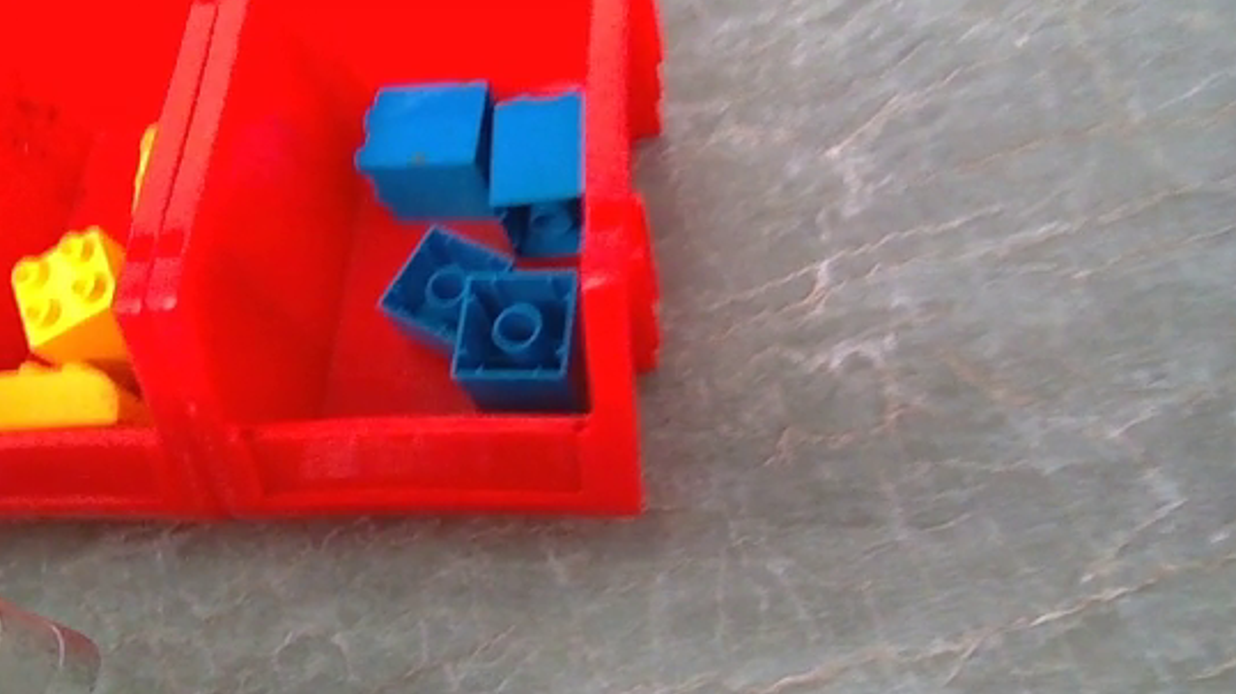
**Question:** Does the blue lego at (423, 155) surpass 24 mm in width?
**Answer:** yes

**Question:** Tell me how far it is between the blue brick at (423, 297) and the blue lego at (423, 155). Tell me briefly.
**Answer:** Somewhere around 45 mm.

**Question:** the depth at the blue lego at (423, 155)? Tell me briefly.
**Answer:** Roughly 282 mm from the viewpoint.

